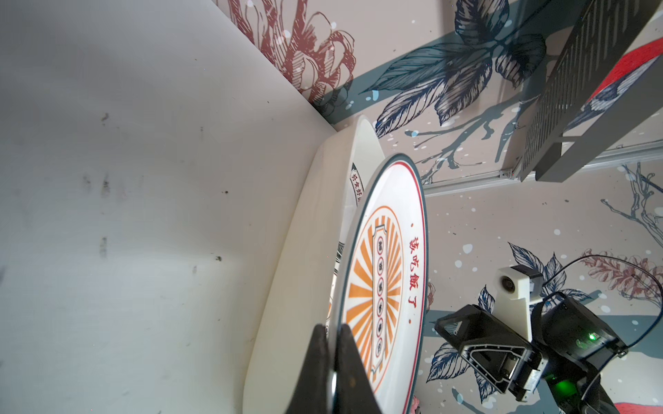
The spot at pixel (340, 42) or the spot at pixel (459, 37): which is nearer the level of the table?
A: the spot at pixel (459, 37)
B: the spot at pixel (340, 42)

B

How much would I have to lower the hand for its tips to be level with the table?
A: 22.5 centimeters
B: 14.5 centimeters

B

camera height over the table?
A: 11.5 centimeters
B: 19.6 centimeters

B

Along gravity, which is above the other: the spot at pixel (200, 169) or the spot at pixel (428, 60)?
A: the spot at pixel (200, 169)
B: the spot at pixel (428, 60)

B

